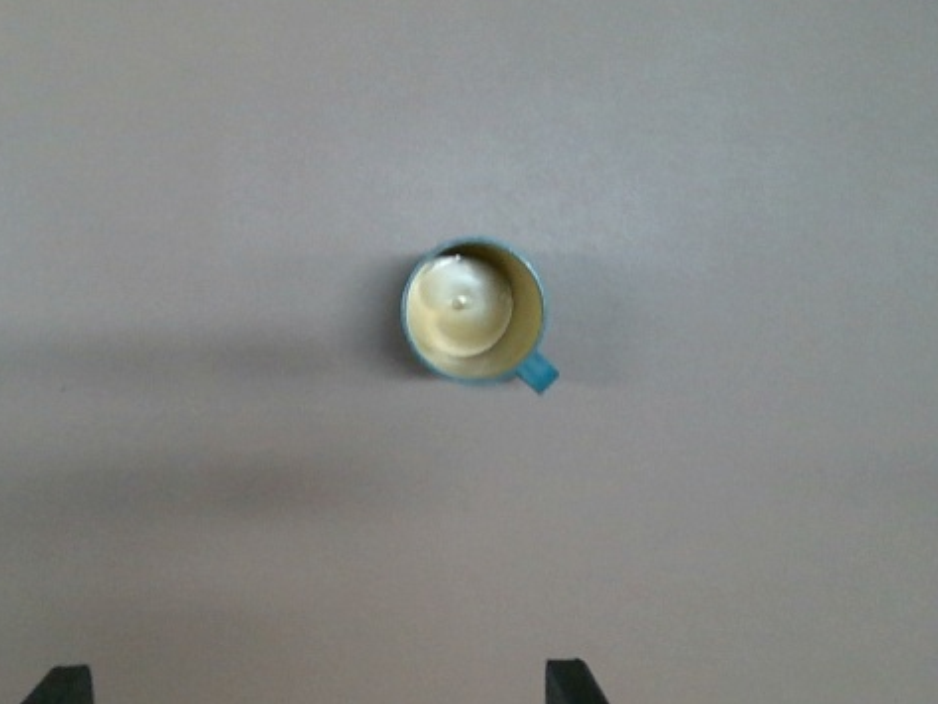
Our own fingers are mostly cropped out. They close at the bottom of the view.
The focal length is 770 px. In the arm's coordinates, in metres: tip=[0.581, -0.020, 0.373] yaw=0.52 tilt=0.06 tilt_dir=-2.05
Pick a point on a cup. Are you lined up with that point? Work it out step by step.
Cup: pixel (472, 312)
Spot straight below the gripper: (379, 398)
Gap right in the picture ~ 0.065 m
Gap up in the picture ~ 0.061 m
Picture right, in the arm's axes = (cos(yaw), sin(yaw)) = (cos(0.52), sin(0.52)) = (0.868, 0.497)
Picture up, in the arm's axes = (-sin(yaw), cos(yaw)) = (-0.497, 0.868)
Move = gap right * picture right + gap up * picture up = 0.065 * (0.868, 0.497) + 0.061 * (-0.497, 0.868) = (0.026, 0.085) m
New position = tip + move = (0.581, -0.020) + (0.026, 0.085) = (0.607, 0.065) m
Distance to move = sqrt(0.026**2 + 0.085**2) = 0.089 m
Lined up (within 0.02 m)? 0.089 >= 0.02, so no
